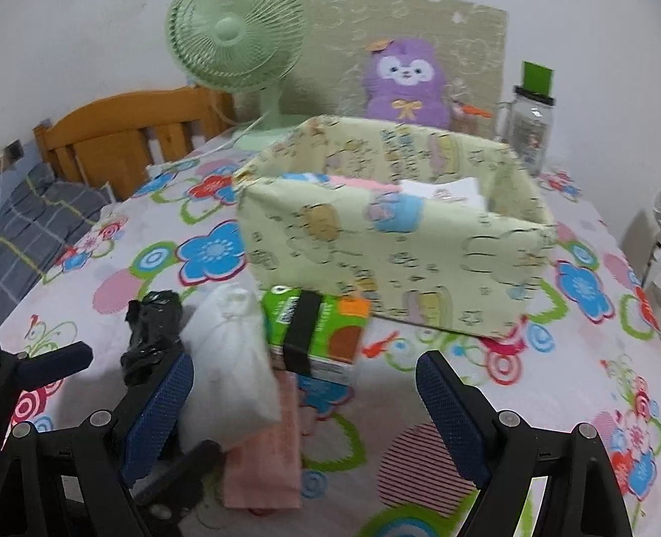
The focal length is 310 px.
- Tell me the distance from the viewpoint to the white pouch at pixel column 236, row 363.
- Approx. 5.4 inches.
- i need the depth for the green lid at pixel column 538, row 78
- Approx. 12.8 inches.
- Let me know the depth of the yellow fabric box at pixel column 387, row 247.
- Approx. 6.6 inches.
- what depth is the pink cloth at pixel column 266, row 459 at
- Approx. 5.4 inches.
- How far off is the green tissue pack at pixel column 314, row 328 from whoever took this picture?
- Approx. 7.1 inches.
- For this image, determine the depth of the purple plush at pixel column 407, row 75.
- Approx. 16.4 inches.
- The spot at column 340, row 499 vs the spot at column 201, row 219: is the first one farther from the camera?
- No.
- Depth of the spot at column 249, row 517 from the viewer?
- Approx. 4.7 inches.
